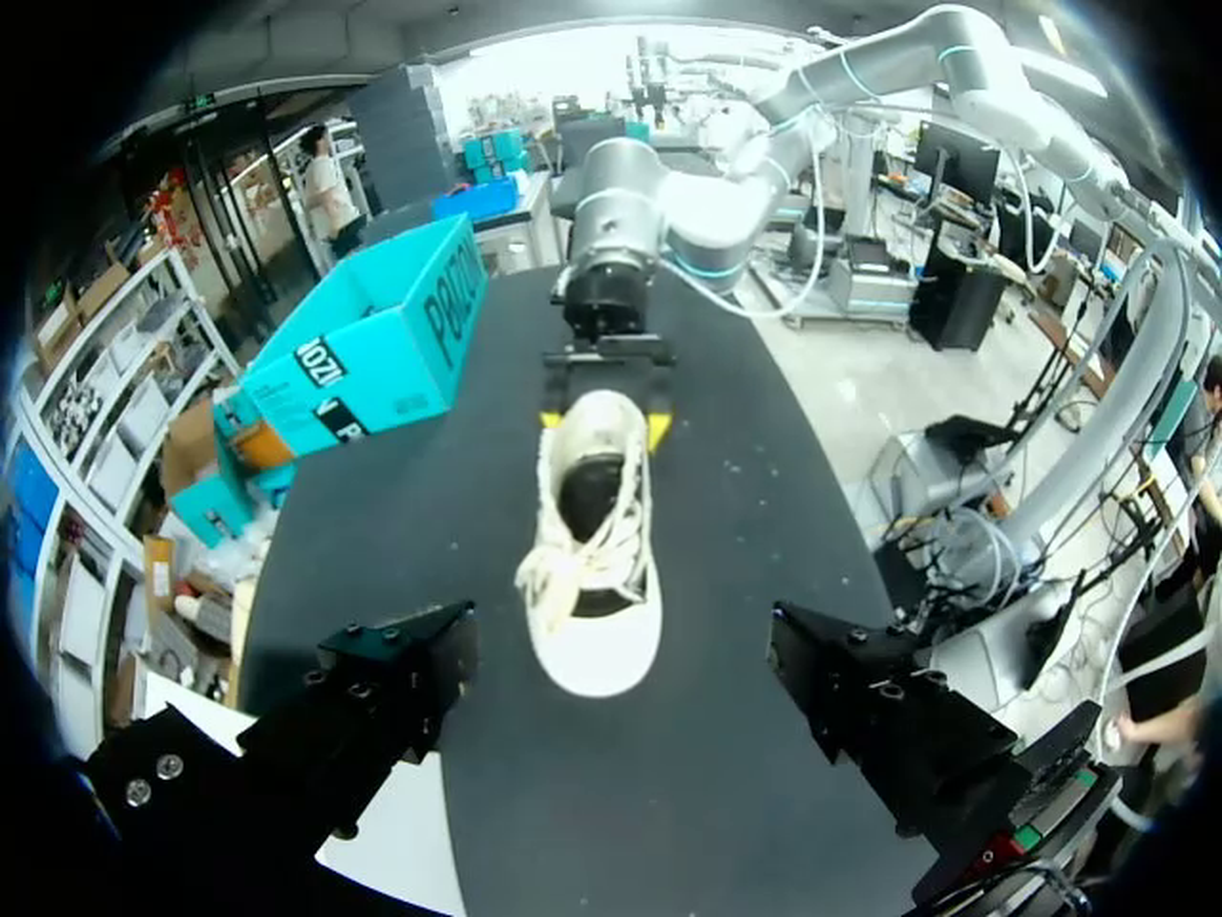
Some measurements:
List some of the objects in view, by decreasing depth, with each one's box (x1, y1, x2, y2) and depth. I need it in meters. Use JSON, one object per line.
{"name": "blue plastic bin", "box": [432, 178, 517, 220], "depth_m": 1.157}
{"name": "cardboard box", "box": [241, 216, 487, 457], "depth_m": 0.365}
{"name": "white shoe", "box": [516, 390, 661, 697], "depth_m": 0.248}

